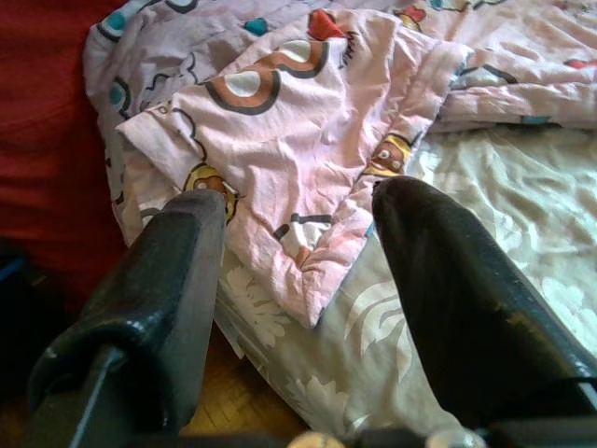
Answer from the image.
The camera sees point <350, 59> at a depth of 49 cm.
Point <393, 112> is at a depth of 46 cm.
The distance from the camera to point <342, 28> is 51 cm.
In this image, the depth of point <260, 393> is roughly 73 cm.
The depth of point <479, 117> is 47 cm.
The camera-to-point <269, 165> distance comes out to 42 cm.
